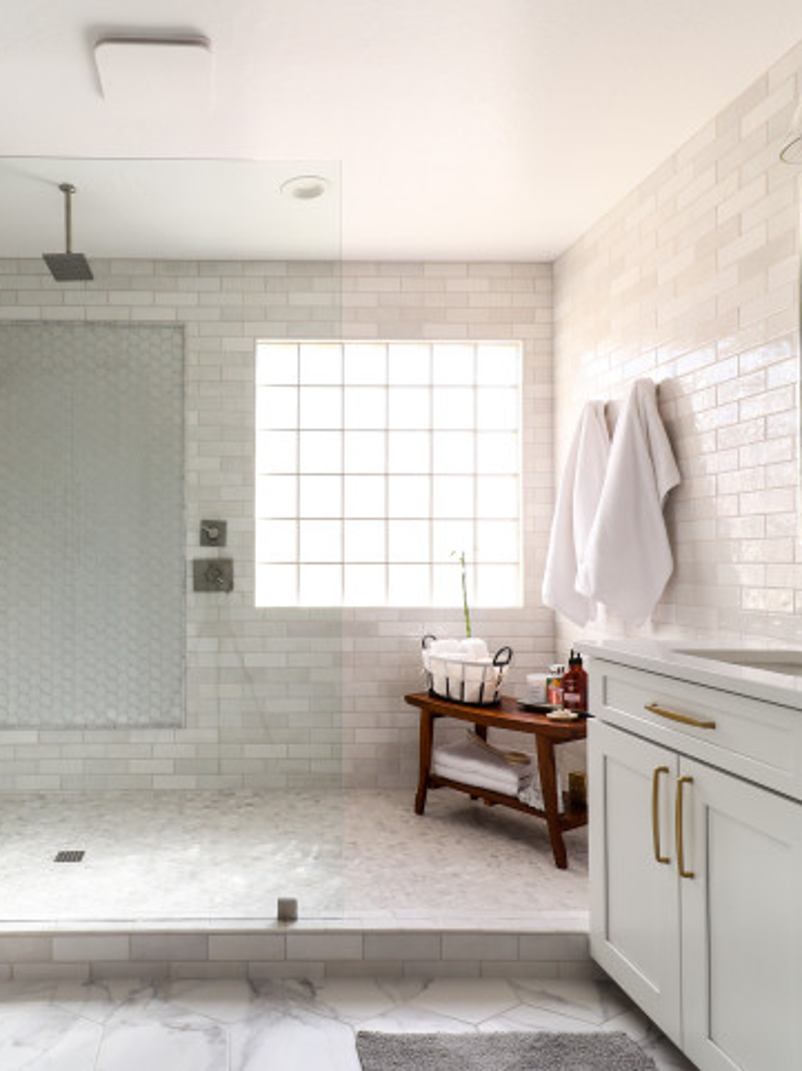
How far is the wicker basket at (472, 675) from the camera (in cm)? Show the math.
Endpoints: (420, 654), (513, 654)
Actual size ≈ 37.7 cm
Size in the image = 513 - 420 = 93 px
Focal length ≈ 840 px
Distance = focal length * actual size / size in the image = 840 * 37.7 / 93 = 340.5 cm
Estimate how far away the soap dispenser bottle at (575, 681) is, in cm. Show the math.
Endpoints: (574, 650), (574, 712)
Actual size ≈ 24.2 cm
Size in the image = 712 - 650 = 62 px
Distance = focal length * actual size / size in the image = 840 * 24.2 / 62 = 327.9 cm
